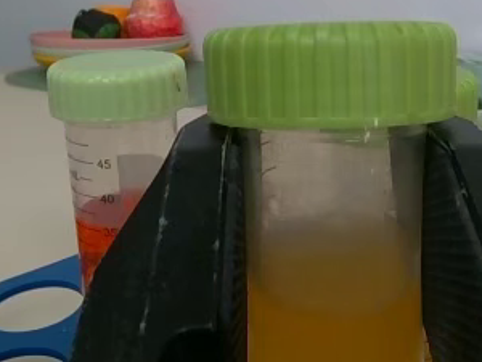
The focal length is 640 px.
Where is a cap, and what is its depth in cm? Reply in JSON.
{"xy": [306, 74], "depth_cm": 7.4}
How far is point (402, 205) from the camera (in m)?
0.085
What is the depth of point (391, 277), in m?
0.086
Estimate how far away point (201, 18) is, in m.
0.826
